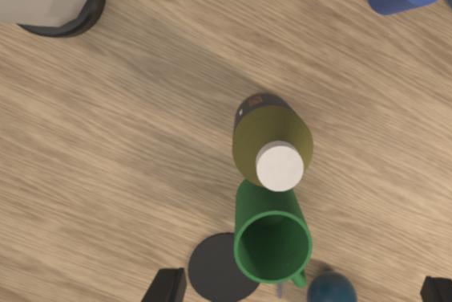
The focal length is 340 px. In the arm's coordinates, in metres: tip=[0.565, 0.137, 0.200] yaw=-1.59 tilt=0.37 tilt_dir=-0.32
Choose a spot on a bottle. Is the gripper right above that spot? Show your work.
Bottle: at (271, 140)
Spot straight below the gripper: (273, 171)
Offset right in the image ≈ 0.000 m
Offset up in the image ≈ 0.015 m
Image right, in the arm's axes = (cos(yaw), sin(yaw)) = (cos(-1.59), sin(-1.59)) = (-0.019, -1.000)
Image up, in the arm's axes = (-sin(yaw), cos(yaw)) = (1.000, -0.019)
Move = offset right · image right + offset up · image up = 0.000 · (-0.019, -1.000) + 0.015 · (1.000, -0.019) = (0.015, 0.000) m
New position = tip + move = (0.565, 0.137) + (0.015, 0.000) = (0.580, 0.137) m
Distance to move = √(0.015² + 0.000²) = 0.015 m
Lined up (within 0.02 m)? 0.015 < 0.02, so yes
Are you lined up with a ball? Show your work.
Ball: at (331, 288)
Spot straight below the gripper: (273, 171)
Offset right in the image ≈ 0.077 m
Offset up in the image ≈ -0.169 m
Image right, in the arm's axes = (cos(yaw), sin(yaw)) = (cos(-1.59), sin(-1.59)) = (-0.019, -1.000)
Image up, in the arm's axes = (-sin(yaw), cos(yaw)) = (1.000, -0.019)
Move = offset right · image right + offset up · image up = 0.077 · (-0.019, -1.000) + (-0.169) · (1.000, -0.019) = (-0.170, -0.074) m
New position = tip + move = (0.565, 0.137) + (-0.170, -0.074) = (0.395, 0.063) m
Distance to move = √((-0.170)² + (-0.074)²) = 0.185 m
Lined up (within 0.02 m)? 0.185 ≥ 0.02, so no
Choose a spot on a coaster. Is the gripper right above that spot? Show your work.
Coaster: at (219, 271)
Spot straight below the gripper: (273, 171)
Offset right in the image ≈ -0.043 m
Offset up in the image ≈ -0.171 m
Image right, in the arm's axes = (cos(yaw), sin(yaw)) = (cos(-1.59), sin(-1.59)) = (-0.019, -1.000)
Image up, in the arm's axes = (-sin(yaw), cos(yaw)) = (1.000, -0.019)
Move = offset right · image right + offset up · image up = -0.043 · (-0.019, -1.000) + (-0.171) · (1.000, -0.019) = (-0.170, 0.046) m
New position = tip + move = (0.565, 0.137) + (-0.170, 0.046) = (0.395, 0.183) m
Distance to move = √((-0.170)² + 0.046²) = 0.176 m
Lined up (within 0.02 m)? 0.176 ≥ 0.02, so no
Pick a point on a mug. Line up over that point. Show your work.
Mug: at (271, 235)
Spot straight below the gripper: (273, 171)
Offset right in the image ≈ 0.013 m
Offset up in the image ≈ -0.116 m
Image right, in the arm's axes = (cos(yaw), sin(yaw)) = (cos(-1.59), sin(-1.59)) = (-0.019, -1.000)
Image up, in the arm's axes = (-sin(yaw), cos(yaw)) = (1.000, -0.019)
Move = offset right · image right + offset up · image up = 0.013 · (-0.019, -1.000) + (-0.116) · (1.000, -0.019) = (-0.116, -0.011) m
New position = tip + move = (0.565, 0.137) + (-0.116, -0.011) = (0.449, 0.126) m
Distance to move = √((-0.116)² + (-0.011)²) = 0.117 m
Lined up already (within 0.02 m)? 0.117 ≥ 0.02, so no
